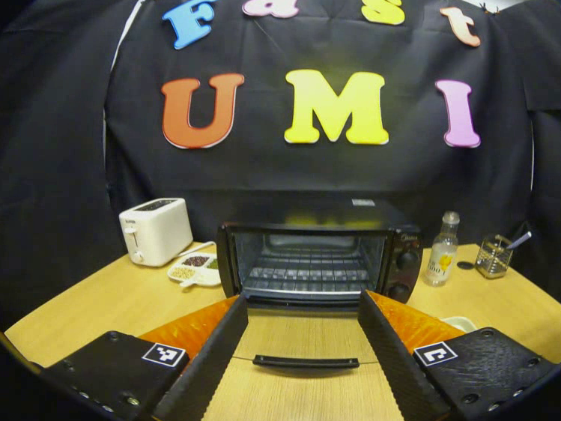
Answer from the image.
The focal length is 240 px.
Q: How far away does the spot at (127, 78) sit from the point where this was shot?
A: about 63.1 centimeters
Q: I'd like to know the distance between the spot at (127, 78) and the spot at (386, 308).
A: about 103.3 centimeters
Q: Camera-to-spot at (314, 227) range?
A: about 34.9 centimeters
